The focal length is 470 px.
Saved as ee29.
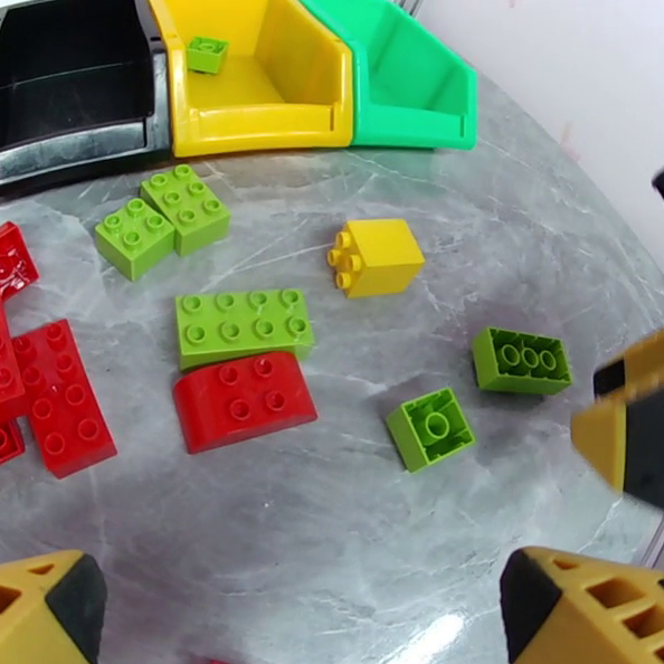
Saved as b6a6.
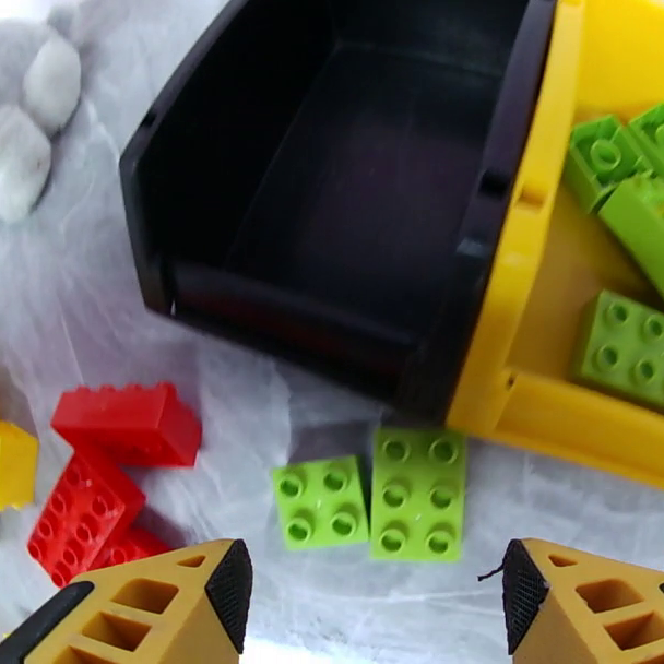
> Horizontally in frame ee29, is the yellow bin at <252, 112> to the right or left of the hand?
left
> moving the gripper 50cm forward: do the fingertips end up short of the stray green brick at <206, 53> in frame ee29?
no
